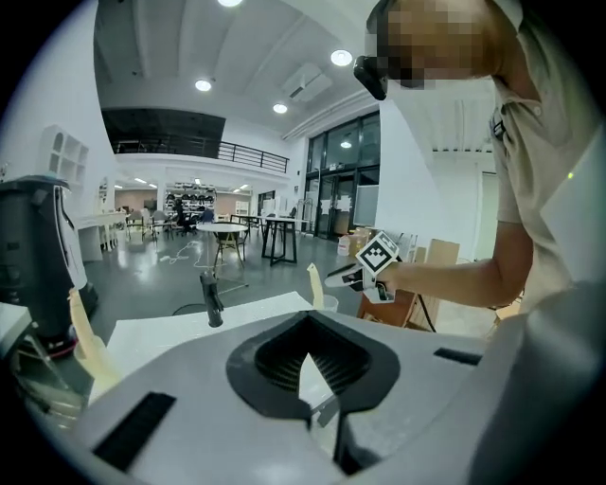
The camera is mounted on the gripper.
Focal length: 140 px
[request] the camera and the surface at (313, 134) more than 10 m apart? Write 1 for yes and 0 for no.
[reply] 0
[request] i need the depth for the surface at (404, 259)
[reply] about 2.51 m
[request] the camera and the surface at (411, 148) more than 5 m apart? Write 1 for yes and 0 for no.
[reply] 0
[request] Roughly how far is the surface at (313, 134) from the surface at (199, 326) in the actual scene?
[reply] about 7.11 m
